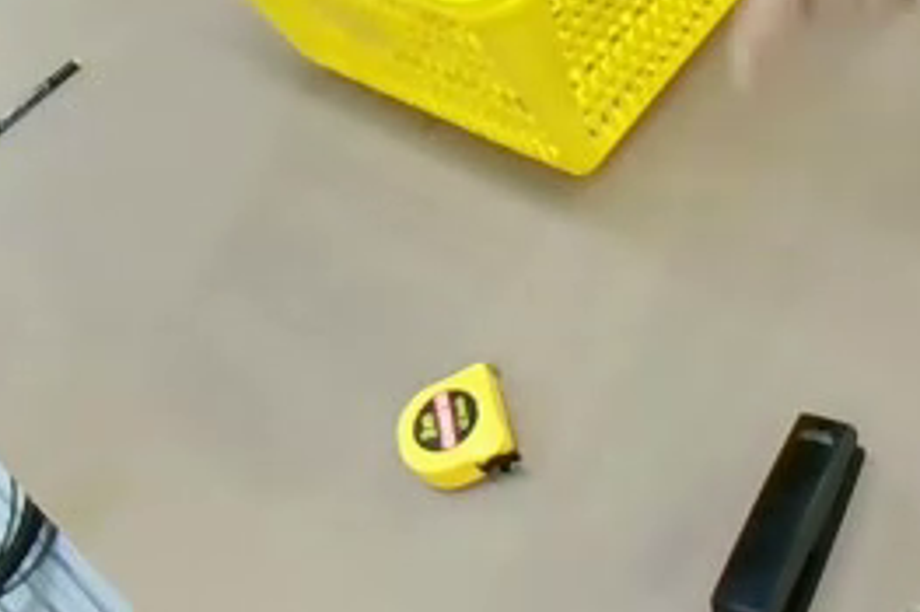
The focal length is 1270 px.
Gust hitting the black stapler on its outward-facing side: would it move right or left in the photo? left
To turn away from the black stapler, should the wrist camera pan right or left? left
